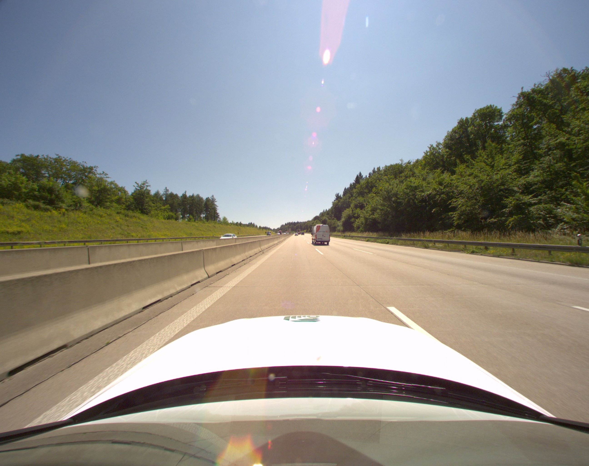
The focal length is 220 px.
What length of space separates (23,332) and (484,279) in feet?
34.7

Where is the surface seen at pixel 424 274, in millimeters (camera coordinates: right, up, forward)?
(4878, -1641, 8549)

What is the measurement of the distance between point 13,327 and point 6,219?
3614 centimetres

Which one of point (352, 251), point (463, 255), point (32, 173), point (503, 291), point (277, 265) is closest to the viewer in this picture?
point (503, 291)

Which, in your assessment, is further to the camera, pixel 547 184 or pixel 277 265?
pixel 547 184

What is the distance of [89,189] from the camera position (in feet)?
235

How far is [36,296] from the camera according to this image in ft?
9.06

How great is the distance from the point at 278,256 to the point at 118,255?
9.00 meters

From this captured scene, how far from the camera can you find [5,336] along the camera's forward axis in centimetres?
244

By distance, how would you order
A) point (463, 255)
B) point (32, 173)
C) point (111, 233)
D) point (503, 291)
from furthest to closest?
point (32, 173) > point (111, 233) > point (463, 255) > point (503, 291)

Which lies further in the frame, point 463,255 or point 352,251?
point 352,251

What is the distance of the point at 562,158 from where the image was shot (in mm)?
25561

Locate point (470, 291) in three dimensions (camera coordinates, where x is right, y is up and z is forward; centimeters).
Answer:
(454, -155, 583)

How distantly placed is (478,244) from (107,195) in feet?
329

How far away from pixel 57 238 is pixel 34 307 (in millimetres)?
34290

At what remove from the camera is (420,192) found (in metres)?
31.4

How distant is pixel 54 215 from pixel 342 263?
1546 inches

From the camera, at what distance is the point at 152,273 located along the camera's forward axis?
4967 millimetres

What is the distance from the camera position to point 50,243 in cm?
2066

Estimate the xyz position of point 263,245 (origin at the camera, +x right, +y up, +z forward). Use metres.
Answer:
(-3.41, -1.35, 21.66)

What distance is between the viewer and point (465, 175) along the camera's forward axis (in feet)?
93.4

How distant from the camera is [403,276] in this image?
788cm

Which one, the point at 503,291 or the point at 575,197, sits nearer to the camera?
the point at 503,291
